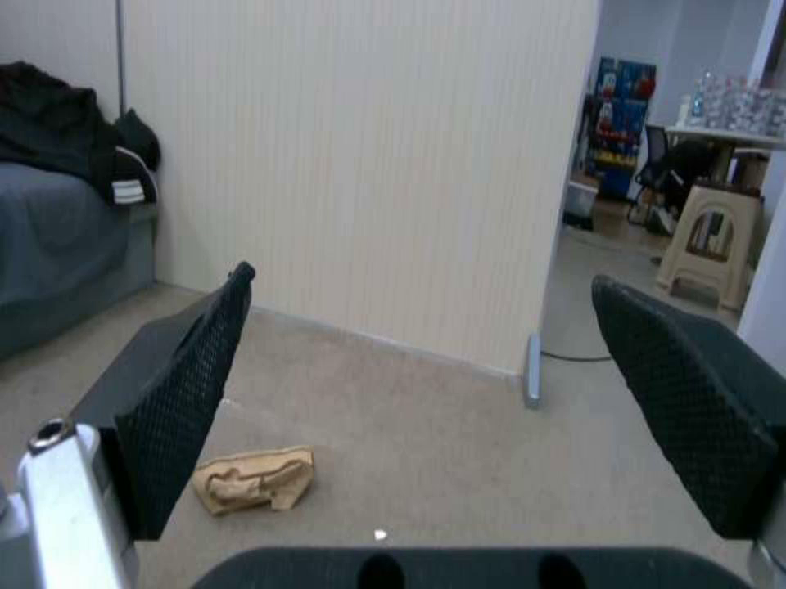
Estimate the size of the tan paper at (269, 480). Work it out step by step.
Real size ≈ 18.9 cm
Edges: (193, 490), (314, 475)
Size in pixels = √((314 − 193)² + (490 − 475)²) = 122 px
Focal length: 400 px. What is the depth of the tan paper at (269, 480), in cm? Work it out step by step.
Distance from the camera = focal length × real size ÷ size in pixels = 400 × 18.9 ÷ 122 = 62.0 cm
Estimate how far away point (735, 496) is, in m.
0.07
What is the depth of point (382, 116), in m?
1.08
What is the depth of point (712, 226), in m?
2.25
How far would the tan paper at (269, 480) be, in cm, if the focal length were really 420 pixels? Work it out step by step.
Distance from the camera = focal length × real size ÷ size in pixels = 420 × 18.9 ÷ 122 = 65.1 cm
